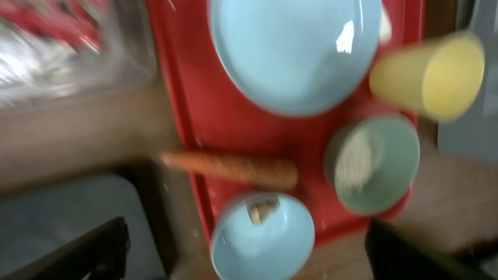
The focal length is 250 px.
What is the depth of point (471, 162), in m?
0.411
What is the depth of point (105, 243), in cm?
8.0
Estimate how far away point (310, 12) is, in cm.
26.5
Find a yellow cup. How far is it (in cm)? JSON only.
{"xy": [426, 78], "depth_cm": 23.1}
